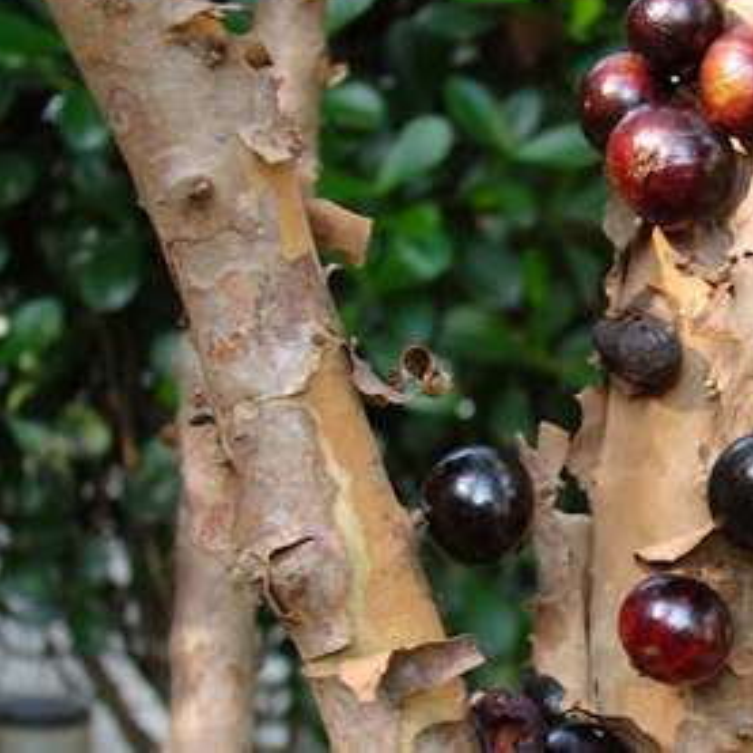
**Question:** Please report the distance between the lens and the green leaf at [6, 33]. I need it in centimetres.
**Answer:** approximately 98 cm

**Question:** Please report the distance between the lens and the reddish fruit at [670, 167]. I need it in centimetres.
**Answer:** approximately 58 cm

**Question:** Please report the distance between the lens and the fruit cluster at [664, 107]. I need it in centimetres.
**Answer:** approximately 61 cm

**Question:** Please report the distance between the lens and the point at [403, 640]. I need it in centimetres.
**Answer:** approximately 57 cm

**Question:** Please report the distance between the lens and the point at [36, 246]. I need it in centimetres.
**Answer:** approximately 111 cm

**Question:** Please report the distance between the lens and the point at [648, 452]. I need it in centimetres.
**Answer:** approximately 59 cm

